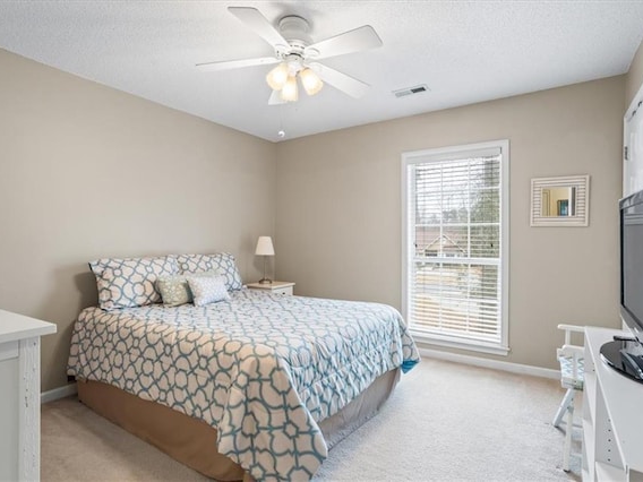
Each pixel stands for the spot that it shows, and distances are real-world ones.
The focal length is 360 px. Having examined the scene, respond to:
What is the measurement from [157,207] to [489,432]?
3369 millimetres

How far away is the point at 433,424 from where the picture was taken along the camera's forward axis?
247 cm

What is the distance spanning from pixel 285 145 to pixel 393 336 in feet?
10.1

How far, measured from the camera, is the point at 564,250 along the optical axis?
311 centimetres

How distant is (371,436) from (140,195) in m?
2.87

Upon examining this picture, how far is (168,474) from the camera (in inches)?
78.0

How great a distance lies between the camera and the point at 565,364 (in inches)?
85.4

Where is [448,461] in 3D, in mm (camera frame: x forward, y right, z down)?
(2070, 732, 1264)

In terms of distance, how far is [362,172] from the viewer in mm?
4250

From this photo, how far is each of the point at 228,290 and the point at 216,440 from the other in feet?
6.43

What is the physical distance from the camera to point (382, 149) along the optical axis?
411 centimetres

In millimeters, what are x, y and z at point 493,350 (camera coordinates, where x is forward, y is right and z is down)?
(3467, 1657, 1054)

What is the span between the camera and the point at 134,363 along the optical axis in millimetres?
2312

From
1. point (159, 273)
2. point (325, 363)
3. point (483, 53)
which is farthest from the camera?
point (159, 273)

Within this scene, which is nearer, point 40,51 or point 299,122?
point 40,51

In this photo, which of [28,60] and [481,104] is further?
[481,104]

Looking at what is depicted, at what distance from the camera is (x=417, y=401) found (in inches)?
111

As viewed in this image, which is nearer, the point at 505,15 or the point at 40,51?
the point at 505,15

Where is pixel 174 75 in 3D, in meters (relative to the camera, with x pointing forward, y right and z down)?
(2.97, -1.18, -1.34)

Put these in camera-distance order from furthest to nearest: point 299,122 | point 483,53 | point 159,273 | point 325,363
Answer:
1. point 299,122
2. point 159,273
3. point 483,53
4. point 325,363

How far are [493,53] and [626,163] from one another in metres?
1.37

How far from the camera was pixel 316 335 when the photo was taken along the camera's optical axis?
217 cm

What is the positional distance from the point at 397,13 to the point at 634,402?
2136 millimetres
